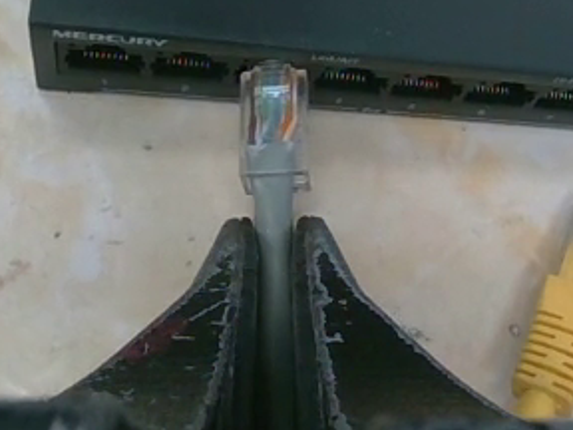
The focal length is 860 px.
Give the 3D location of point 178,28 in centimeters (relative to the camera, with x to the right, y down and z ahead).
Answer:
(-1.7, -3.0, 13.7)

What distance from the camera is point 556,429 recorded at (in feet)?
0.112

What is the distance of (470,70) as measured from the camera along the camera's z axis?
0.148m

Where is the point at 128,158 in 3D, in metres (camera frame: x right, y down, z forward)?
(-0.028, -0.010, 0.156)

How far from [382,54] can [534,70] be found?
0.092 feet

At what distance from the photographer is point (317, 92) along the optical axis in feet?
0.517

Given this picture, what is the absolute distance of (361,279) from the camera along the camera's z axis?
158mm

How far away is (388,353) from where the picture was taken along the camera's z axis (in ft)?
0.297

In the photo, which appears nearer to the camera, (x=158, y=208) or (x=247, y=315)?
(x=247, y=315)

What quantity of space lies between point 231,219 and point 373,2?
1.75 inches

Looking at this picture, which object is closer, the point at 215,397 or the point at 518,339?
the point at 215,397

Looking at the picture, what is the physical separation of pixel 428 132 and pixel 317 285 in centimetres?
6.7

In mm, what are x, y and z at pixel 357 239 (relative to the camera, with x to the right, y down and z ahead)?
(13, 4, 160)

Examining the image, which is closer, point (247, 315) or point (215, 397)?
point (215, 397)

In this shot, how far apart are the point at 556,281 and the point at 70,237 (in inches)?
3.36

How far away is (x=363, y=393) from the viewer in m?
0.079

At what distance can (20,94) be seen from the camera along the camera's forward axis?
0.510 ft

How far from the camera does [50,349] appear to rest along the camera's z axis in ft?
0.473

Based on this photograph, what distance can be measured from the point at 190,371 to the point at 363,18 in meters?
0.079

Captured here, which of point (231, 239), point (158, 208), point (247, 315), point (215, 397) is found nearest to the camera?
point (215, 397)

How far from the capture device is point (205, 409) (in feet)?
0.246

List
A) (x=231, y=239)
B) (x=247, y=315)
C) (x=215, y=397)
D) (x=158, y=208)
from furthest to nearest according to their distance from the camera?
(x=158, y=208) → (x=231, y=239) → (x=247, y=315) → (x=215, y=397)

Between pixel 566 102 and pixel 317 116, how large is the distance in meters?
0.048
